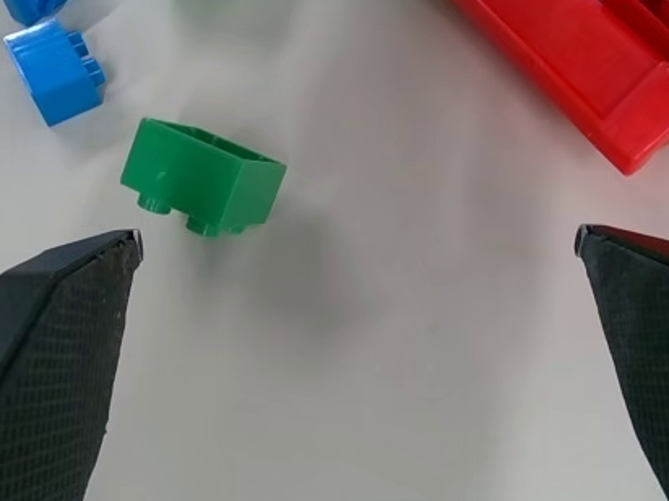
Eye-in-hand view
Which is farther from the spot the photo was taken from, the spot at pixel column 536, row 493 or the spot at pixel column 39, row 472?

the spot at pixel column 536, row 493

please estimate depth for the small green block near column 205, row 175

0.163 m

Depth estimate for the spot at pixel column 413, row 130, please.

0.208 m

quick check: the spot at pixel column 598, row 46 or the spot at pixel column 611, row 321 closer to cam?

the spot at pixel column 611, row 321

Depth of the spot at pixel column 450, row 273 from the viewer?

0.184 m

